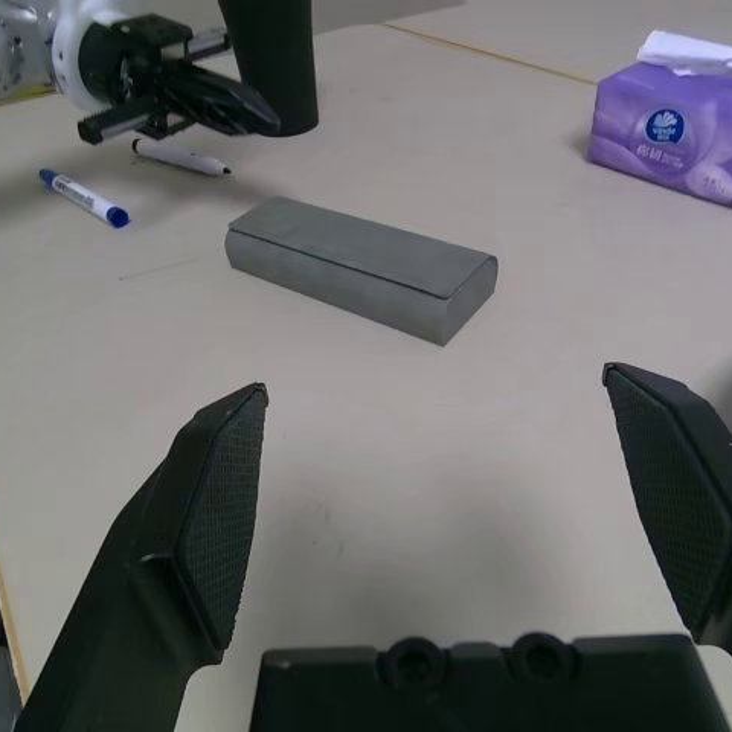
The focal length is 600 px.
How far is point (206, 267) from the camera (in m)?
0.383
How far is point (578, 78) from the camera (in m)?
0.620
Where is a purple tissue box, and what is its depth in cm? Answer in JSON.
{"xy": [714, 138], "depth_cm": 38.1}
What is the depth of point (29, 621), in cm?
20.8
